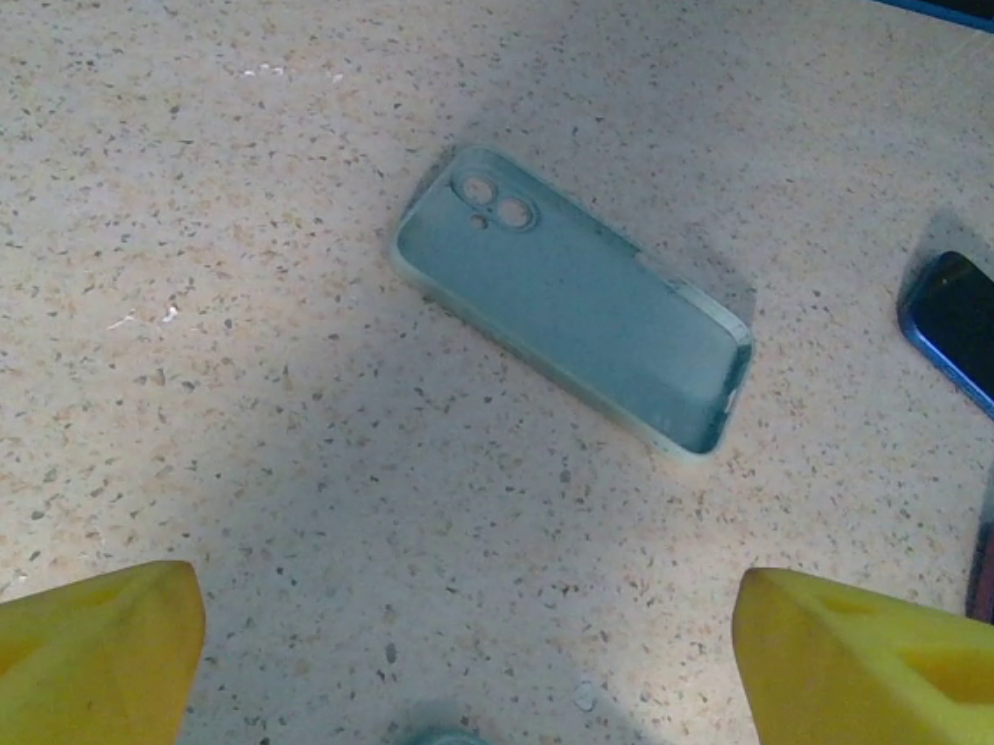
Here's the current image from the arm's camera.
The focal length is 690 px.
When the empty teal phone case at x=571, y=296 is moved to the blue-edged phone, does it go right or left in the photo?
right
Moving forward 10 cm, would the gripper's fingertips stop short of the blue-edged phone? Return a boolean.
True
